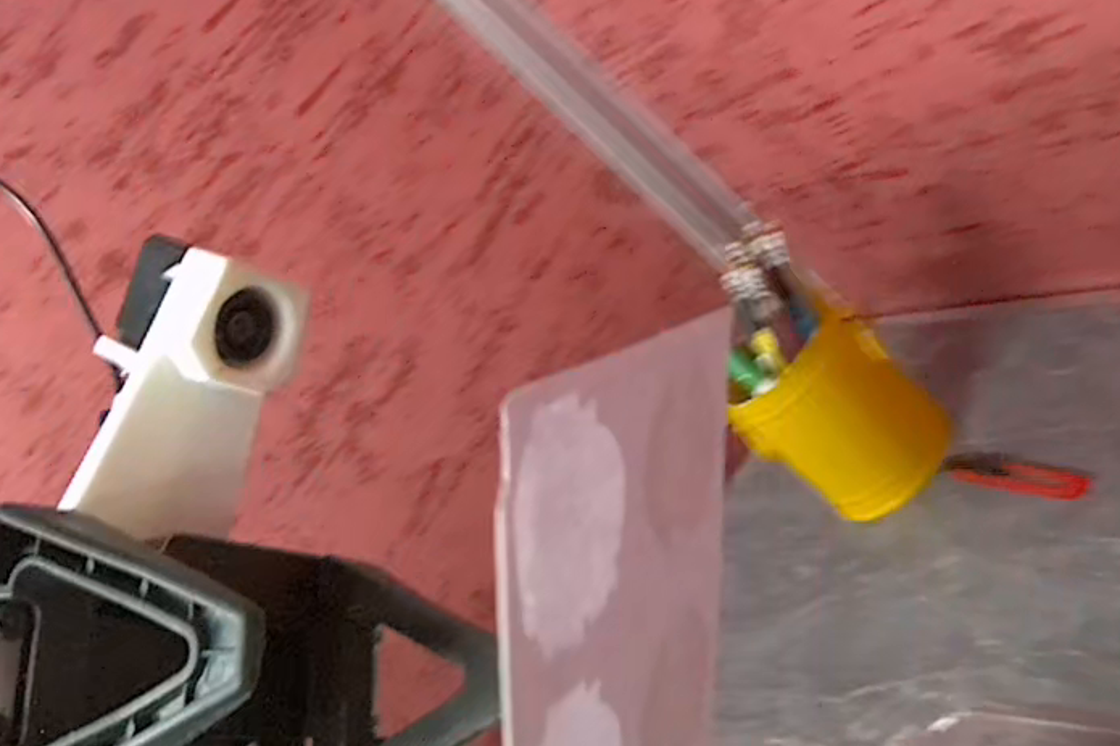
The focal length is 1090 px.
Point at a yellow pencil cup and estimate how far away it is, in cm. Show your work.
Pixel: (846, 416)
Edge pixels: (786, 366), (919, 490)
Size in pixels = √((919 - 786)² + (490 - 366)²) = 182 px
Real size ≈ 11.7 cm
Distance from the camera = focal length × real size / size in pixels = 1090 × 11.7 / 182 = 70.1 cm
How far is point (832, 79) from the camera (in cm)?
69.2
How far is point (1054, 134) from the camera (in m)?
0.60
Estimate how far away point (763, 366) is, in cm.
70.3
